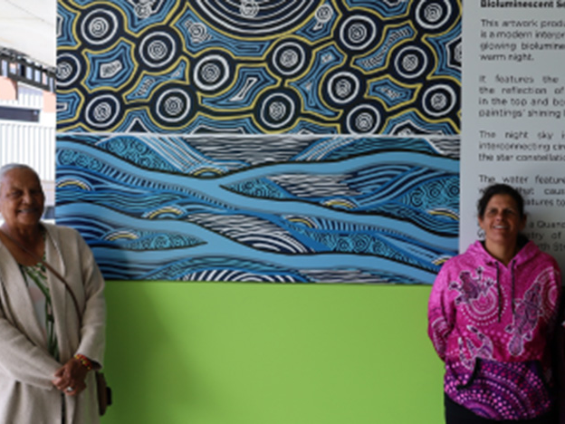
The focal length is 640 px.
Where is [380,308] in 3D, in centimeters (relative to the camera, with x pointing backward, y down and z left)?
(-302, 46, -47)

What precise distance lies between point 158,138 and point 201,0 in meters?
0.70

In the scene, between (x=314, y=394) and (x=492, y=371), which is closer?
(x=492, y=371)

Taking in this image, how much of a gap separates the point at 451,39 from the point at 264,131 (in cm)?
98

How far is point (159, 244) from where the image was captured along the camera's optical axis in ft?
10.4

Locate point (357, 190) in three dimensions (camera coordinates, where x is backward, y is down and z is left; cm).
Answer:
(-302, -10, -35)

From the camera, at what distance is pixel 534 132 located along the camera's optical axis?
116 inches

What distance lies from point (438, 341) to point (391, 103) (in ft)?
3.69

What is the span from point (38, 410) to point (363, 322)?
1446mm

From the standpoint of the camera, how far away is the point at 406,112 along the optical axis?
2.99 metres

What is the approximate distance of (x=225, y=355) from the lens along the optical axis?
3130 mm

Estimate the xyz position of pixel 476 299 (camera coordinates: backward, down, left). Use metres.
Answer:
(-2.47, 0.34, -0.76)

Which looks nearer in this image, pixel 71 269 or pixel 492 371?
pixel 492 371

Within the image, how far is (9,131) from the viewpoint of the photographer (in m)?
25.4

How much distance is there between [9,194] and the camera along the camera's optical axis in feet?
8.88

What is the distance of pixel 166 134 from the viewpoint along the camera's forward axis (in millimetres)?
3150

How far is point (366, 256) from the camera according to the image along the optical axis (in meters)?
3.03

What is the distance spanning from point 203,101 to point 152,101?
249 mm

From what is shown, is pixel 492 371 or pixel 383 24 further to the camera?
pixel 383 24

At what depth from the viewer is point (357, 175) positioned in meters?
3.02

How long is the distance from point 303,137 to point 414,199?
0.60 metres
